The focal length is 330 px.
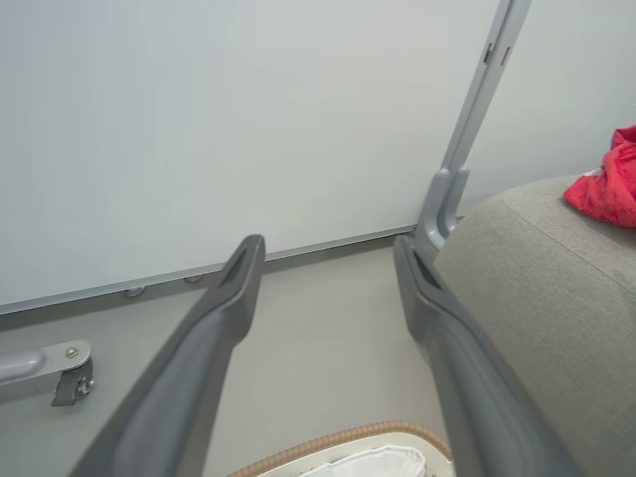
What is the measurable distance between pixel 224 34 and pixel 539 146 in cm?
84.2

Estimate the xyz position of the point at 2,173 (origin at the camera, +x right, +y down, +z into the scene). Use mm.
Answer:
(-397, -81, 386)

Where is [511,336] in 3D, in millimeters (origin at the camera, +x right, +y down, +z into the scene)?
(253, 129, 418)

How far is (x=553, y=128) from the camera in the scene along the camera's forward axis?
821 millimetres

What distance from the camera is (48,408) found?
46.2 centimetres

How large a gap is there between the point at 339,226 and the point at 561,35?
621 mm

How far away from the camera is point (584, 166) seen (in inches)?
39.91

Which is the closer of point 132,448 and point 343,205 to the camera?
point 132,448

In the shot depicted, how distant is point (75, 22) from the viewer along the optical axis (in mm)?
330

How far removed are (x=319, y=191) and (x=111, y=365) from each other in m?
0.466

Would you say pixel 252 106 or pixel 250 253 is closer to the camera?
pixel 250 253

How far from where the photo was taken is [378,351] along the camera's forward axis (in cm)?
60.5

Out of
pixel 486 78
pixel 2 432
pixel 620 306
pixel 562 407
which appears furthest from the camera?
pixel 486 78

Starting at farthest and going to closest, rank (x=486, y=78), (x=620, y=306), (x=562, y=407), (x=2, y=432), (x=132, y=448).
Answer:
(x=486, y=78) > (x=2, y=432) > (x=562, y=407) > (x=620, y=306) > (x=132, y=448)

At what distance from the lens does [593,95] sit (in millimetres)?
809

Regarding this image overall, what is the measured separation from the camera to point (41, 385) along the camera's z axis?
1.587 feet

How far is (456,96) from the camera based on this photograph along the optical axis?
62.3 centimetres

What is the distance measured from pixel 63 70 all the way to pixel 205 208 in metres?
0.258

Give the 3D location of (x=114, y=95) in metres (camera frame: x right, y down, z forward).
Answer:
(-0.254, -0.179, 0.389)

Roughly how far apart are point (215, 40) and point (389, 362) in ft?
1.899

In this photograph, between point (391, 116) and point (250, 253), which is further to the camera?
point (391, 116)

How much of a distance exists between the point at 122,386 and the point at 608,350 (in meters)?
0.644

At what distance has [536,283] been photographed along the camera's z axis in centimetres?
38.6
